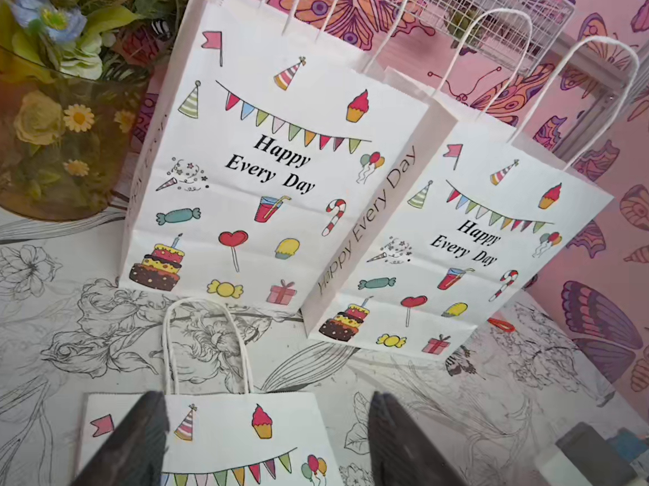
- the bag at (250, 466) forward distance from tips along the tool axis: 0.116 m
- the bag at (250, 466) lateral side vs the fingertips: left
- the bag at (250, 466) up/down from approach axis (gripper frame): down: 0.226 m
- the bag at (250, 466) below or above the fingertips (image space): below
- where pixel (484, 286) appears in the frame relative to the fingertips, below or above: above
